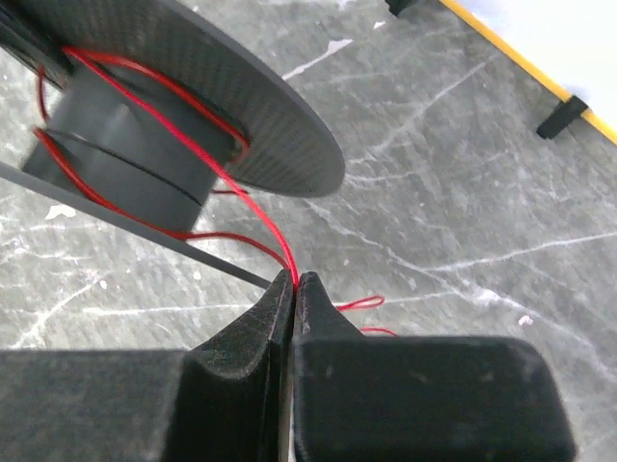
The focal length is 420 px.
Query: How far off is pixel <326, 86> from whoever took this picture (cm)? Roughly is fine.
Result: 35cm
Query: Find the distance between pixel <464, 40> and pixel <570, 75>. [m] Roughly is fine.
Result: 0.08m
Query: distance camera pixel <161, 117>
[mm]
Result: 173mm
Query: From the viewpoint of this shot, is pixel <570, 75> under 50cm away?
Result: Yes
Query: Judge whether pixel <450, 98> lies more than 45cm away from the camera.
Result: No
